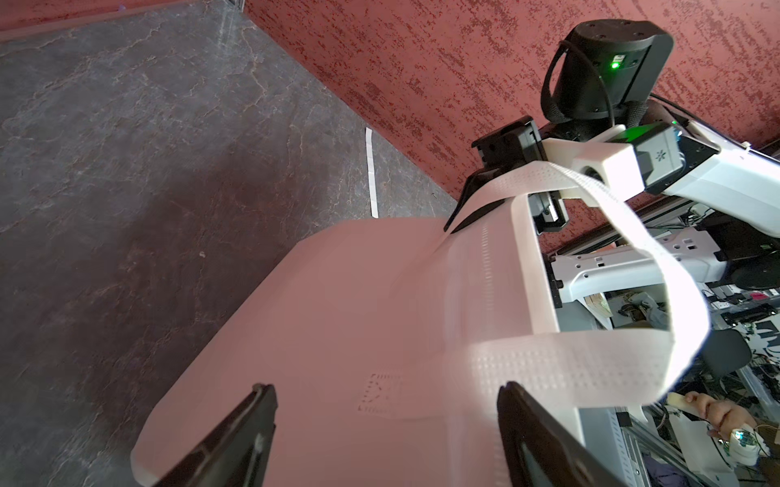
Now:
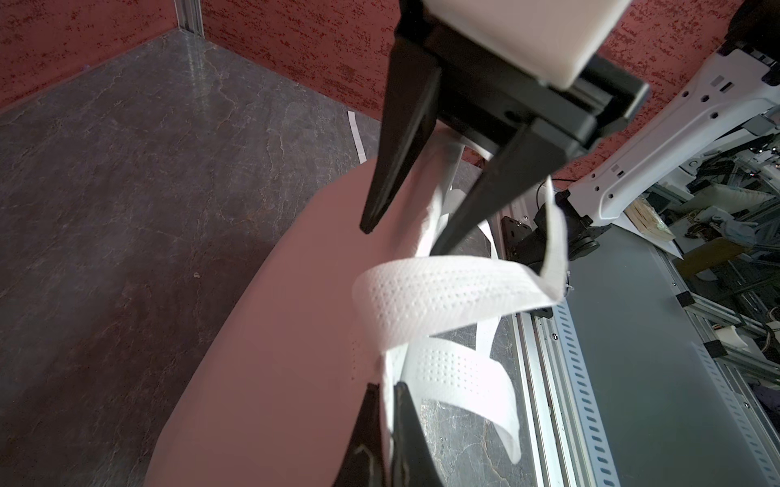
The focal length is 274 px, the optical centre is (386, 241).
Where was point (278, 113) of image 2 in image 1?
[303, 111]
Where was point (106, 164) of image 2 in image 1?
[130, 118]
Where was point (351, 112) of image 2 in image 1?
[369, 129]
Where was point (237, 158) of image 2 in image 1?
[258, 147]
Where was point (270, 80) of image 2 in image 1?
[301, 76]
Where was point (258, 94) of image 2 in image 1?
[287, 87]
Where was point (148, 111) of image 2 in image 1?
[179, 75]
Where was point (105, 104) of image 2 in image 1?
[138, 55]
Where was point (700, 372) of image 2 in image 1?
[608, 436]
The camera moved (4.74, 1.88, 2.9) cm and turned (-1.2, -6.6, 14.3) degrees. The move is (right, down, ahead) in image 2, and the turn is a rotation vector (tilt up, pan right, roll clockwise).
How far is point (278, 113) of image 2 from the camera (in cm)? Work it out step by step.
Match in image 1: (303, 111)
Lens distortion: small, but non-square pixels can throw off triangulation
Depth by eye ≈ 50.7 cm
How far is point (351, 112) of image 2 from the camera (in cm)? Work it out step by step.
Match in image 1: (369, 129)
Lens distortion: small, but non-square pixels can throw off triangulation
Depth by eye ≈ 59.5 cm
